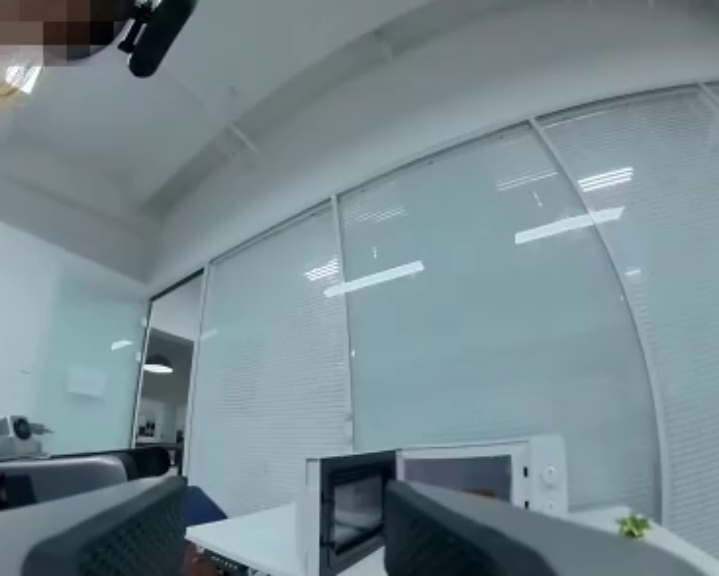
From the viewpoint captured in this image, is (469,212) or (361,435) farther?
(469,212)

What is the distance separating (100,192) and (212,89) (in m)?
1.483

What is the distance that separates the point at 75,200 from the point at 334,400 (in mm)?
2765

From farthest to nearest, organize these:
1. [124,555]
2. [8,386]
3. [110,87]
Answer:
[110,87] > [8,386] > [124,555]

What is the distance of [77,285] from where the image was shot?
1.680 m

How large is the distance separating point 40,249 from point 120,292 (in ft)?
2.531

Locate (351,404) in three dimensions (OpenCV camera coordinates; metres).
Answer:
(-0.018, 0.471, 1.160)

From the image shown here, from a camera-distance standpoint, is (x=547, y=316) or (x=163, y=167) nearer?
(x=547, y=316)

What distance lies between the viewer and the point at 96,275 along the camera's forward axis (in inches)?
73.38

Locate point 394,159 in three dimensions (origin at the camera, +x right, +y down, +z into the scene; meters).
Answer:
(0.203, -0.678, 1.593)

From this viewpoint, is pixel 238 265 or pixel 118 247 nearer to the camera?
pixel 238 265

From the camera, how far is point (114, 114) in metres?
1.741

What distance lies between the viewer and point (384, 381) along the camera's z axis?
1157 millimetres

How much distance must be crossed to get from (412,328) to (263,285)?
0.903 metres

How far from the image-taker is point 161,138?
2.042 metres

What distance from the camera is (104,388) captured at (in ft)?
5.322

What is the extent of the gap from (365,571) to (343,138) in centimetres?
206.2

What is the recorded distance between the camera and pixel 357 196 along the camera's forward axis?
1.620 meters

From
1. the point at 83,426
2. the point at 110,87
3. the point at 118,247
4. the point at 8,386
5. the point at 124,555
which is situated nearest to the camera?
the point at 124,555

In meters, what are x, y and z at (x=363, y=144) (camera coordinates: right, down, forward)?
(0.049, -0.851, 1.749)

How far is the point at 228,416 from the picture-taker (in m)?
1.379

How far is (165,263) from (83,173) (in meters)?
1.253

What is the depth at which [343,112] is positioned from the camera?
6.460 feet
